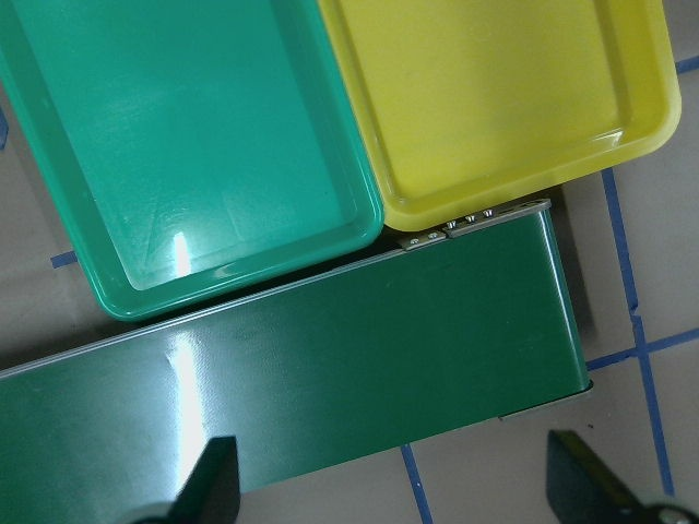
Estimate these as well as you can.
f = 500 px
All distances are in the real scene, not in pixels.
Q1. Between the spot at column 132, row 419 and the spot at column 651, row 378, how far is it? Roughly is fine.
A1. 18 in

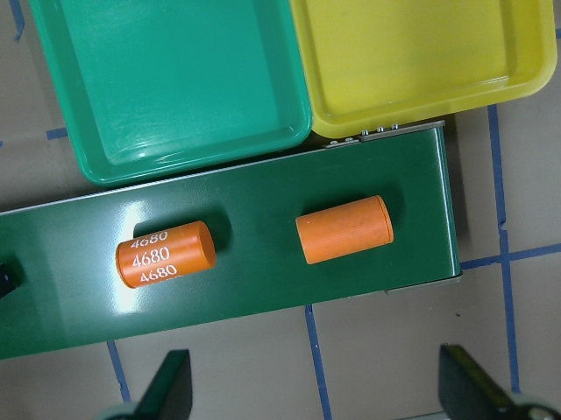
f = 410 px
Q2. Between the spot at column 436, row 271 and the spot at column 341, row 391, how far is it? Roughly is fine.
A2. 8 in

